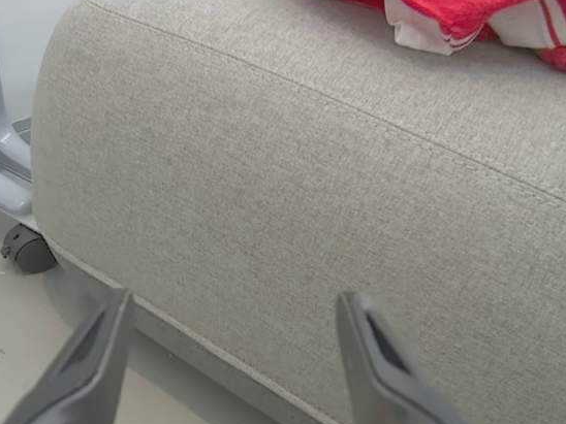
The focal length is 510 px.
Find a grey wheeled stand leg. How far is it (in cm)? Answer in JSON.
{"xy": [25, 248], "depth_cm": 53.7}
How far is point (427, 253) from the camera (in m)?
0.271
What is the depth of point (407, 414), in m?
0.079
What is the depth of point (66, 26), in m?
0.365
